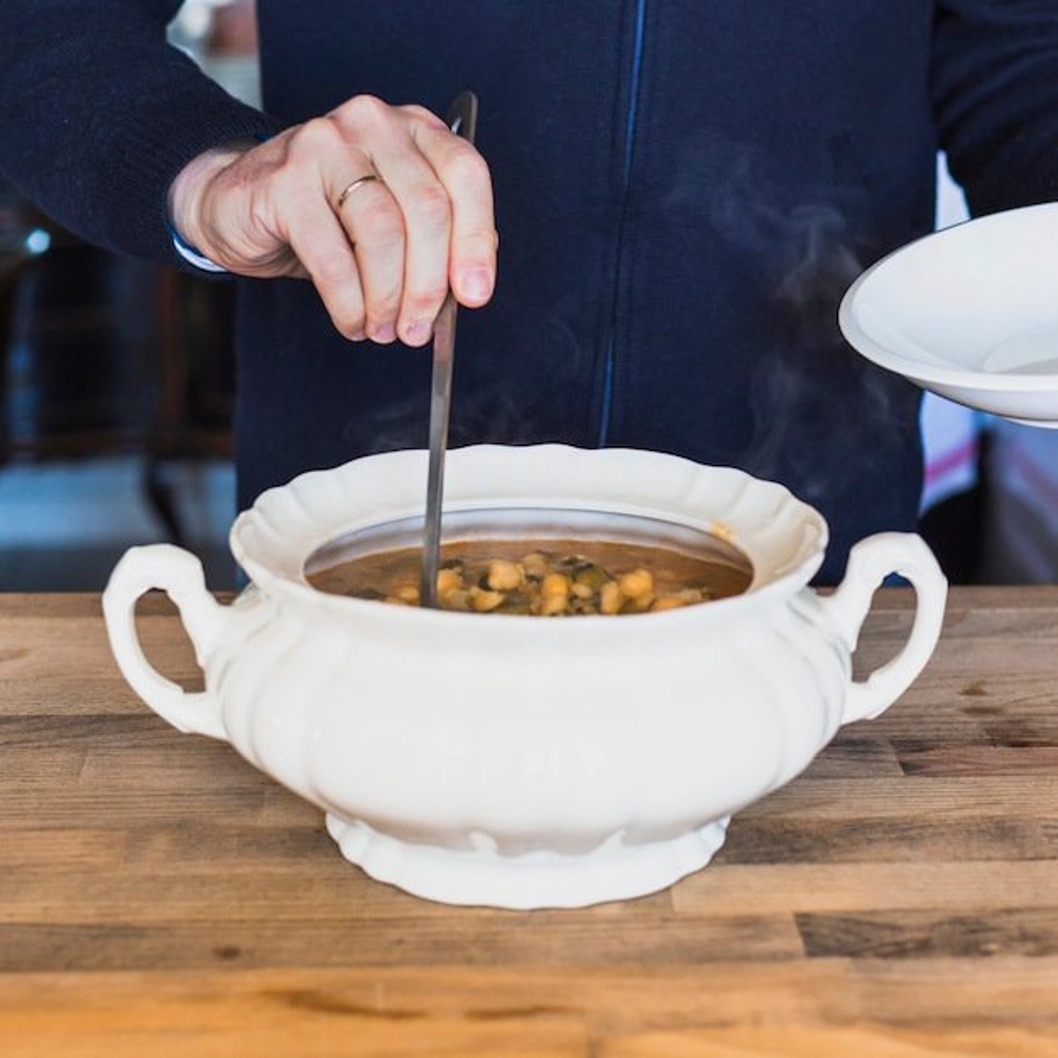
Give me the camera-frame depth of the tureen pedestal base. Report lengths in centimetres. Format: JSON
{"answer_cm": 92.7}

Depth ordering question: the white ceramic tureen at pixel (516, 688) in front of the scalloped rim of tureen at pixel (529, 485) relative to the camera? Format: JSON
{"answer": true}

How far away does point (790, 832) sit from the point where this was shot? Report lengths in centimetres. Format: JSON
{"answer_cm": 98.1}

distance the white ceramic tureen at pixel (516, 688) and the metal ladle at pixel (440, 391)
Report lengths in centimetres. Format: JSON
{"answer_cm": 16.9}

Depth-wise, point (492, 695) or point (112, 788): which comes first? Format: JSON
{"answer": "point (492, 695)"}

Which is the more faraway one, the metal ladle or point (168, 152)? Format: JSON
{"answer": "point (168, 152)"}

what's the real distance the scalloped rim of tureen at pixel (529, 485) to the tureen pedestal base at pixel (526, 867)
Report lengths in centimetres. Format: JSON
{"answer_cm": 20.8}

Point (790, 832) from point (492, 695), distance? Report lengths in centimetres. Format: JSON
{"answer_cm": 17.8}

